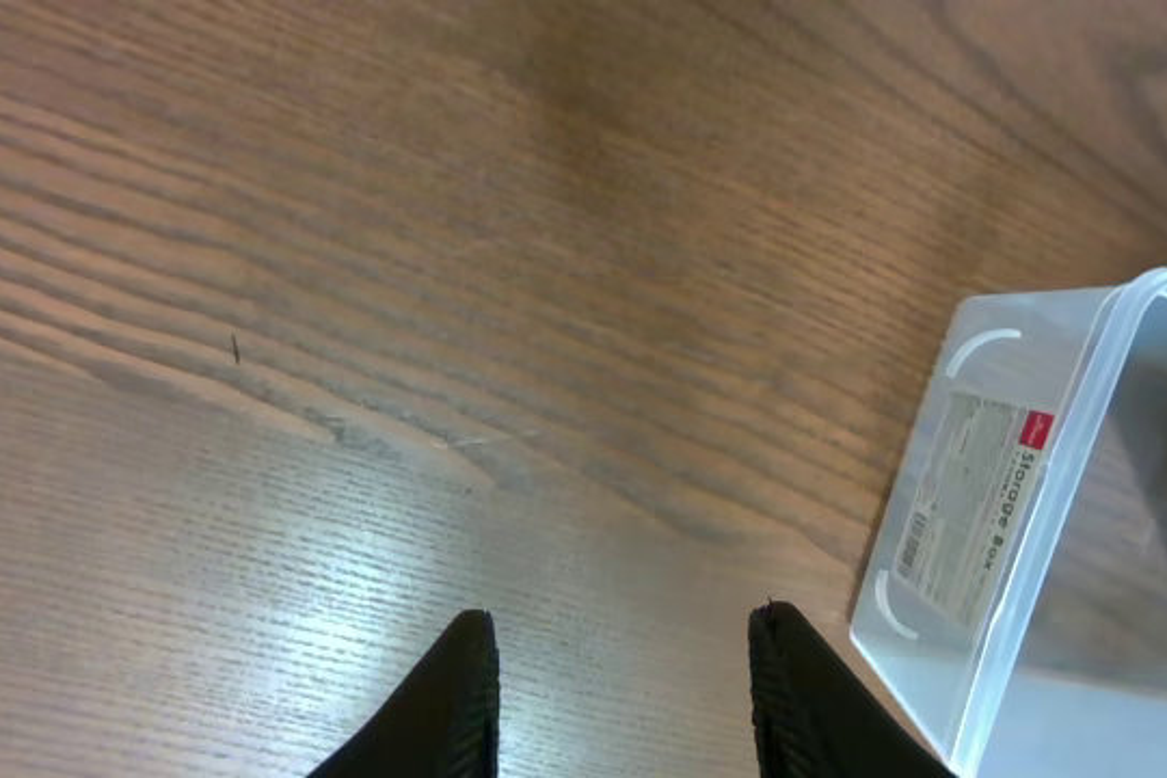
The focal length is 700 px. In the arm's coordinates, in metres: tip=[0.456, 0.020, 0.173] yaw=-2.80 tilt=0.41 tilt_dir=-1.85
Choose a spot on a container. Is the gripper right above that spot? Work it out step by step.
Container: pixel (1133, 413)
Where the gripper would land: (541, 419)
Error right in the image ≈ 0.278 m
Error up in the image ≈ -0.004 m
Image right, in the arm's axes = (cos(yaw), sin(yaw)) = (cos(-2.80), sin(-2.80)) = (-0.942, -0.335)
Image up, in the arm's axes = (-sin(yaw), cos(yaw)) = (0.335, -0.942)
Move = error right · image right + error up · image up = 0.278 · (-0.942, -0.335) + (-0.004) · (0.335, -0.942) = (-0.263, -0.089) m
Target = tip + move = (0.456, 0.020) + (-0.263, -0.089) = (0.193, -0.069) m
Distance to move = √((-0.263)² + (-0.089)²) = 0.278 m
Lined up (within 0.02 m)? 0.278 ≥ 0.02, so no
